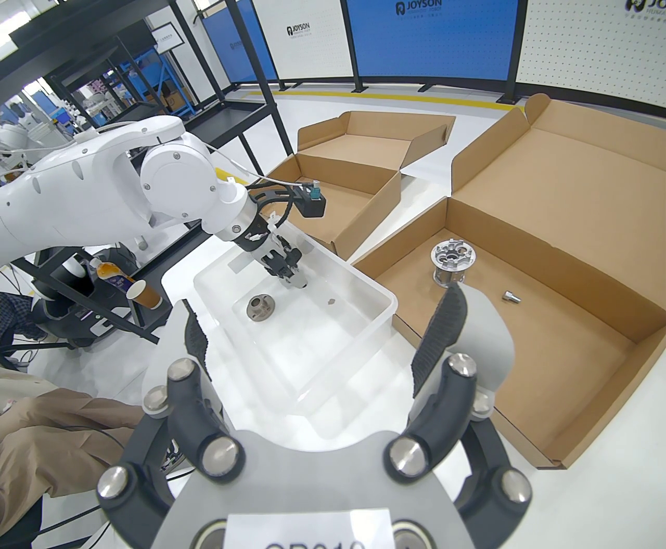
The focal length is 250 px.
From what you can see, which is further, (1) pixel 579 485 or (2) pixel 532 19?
(2) pixel 532 19

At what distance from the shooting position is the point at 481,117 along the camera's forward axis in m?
1.50

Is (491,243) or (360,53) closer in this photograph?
(491,243)

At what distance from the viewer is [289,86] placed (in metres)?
3.08

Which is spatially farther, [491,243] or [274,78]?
[274,78]

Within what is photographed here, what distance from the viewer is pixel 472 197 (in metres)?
0.39

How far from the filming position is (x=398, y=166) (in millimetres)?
502

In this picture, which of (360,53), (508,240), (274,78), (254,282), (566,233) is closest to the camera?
(566,233)

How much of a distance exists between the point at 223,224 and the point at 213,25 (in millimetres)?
4435

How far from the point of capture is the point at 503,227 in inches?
14.20

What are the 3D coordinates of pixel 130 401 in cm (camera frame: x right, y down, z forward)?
(-95.7, 62.1, 117.1)

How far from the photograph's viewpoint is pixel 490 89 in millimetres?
1598

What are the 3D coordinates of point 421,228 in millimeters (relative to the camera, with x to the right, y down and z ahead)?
(159, -74, 421)

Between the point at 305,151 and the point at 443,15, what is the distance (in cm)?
179.5

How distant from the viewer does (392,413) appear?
1.023 ft

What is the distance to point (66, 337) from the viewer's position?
4.239ft

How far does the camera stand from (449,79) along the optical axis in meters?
1.74

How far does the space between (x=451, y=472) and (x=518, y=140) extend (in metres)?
0.50

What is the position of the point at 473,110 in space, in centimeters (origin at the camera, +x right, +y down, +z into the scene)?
(97.1, -108.4, 158.2)

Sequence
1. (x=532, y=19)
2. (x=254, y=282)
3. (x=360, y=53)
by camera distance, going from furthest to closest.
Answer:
(x=360, y=53), (x=532, y=19), (x=254, y=282)

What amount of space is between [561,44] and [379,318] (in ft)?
6.58

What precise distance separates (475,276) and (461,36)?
6.656 feet

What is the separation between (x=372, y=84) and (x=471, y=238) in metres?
2.61
